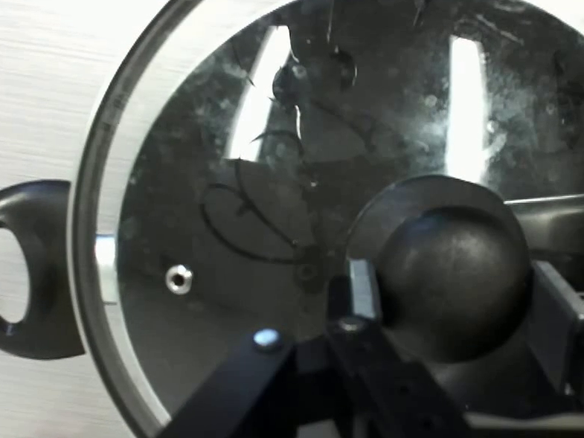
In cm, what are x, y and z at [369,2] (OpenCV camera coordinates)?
(2.7, -7.5, 18.9)

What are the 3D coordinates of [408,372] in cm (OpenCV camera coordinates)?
(2.1, 2.8, 9.9)

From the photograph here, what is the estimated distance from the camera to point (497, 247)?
0.148 metres

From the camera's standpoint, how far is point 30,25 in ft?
1.121

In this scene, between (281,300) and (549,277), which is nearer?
(549,277)

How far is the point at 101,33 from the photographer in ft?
1.106

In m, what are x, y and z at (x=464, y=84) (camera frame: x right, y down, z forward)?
(0.061, -0.048, 0.190)

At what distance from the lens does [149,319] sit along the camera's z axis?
0.682ft

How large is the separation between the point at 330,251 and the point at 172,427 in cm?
11.2

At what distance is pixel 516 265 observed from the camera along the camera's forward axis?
149 millimetres

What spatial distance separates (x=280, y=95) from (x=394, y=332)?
0.092 meters

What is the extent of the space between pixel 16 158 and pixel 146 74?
0.198 meters

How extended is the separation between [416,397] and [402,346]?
0.208ft

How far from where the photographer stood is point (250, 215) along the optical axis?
0.200 m

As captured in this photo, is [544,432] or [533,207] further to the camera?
[533,207]

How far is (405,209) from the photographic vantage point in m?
0.161

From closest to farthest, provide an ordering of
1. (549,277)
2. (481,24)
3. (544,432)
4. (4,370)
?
(544,432), (549,277), (481,24), (4,370)

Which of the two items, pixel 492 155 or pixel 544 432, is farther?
pixel 492 155

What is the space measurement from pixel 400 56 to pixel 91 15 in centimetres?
22.1

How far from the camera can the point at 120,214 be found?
0.205 meters

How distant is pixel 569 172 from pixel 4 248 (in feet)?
1.106

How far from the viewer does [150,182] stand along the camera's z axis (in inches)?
7.95

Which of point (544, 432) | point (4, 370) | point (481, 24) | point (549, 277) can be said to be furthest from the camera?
point (4, 370)
